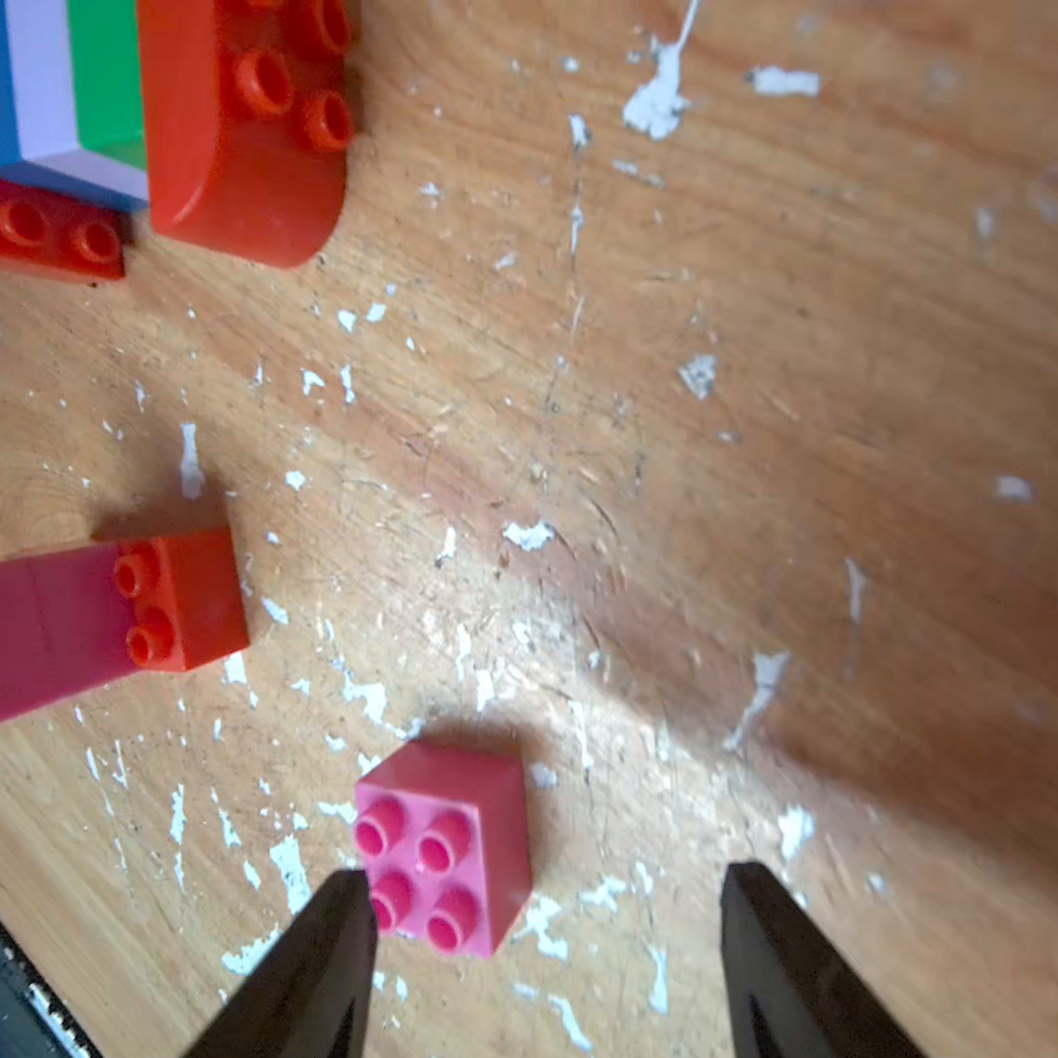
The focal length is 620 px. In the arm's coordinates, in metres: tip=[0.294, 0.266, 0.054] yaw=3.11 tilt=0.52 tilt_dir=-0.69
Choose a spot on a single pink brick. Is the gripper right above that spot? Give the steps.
Single pink brick: pixel (440, 844)
Going straight down, the gripper lands at: (629, 775)
Gap right in the image ~ -0.034 m
Gap up in the image ~ -0.012 m
Image right, in the arm's axes = (cos(yaw), sin(yaw)) = (cos(3.11), sin(3.11)) = (-1.000, 0.032)
Image up, in the arm's axes = (-sin(yaw), cos(yaw)) = (-0.032, -1.000)
Move = gap right * image right + gap up * image up = -0.034 * (-1.000, 0.032) + (-0.012) * (-0.032, -1.000) = (0.034, 0.011) m
Target = tip + move = (0.294, 0.266) + (0.034, 0.011) = (0.328, 0.277) m
Distance to move = sqrt(0.034**2 + 0.011**2) = 0.036 m
Lined up (within 0.02 m)? 0.036 >= 0.02, so no
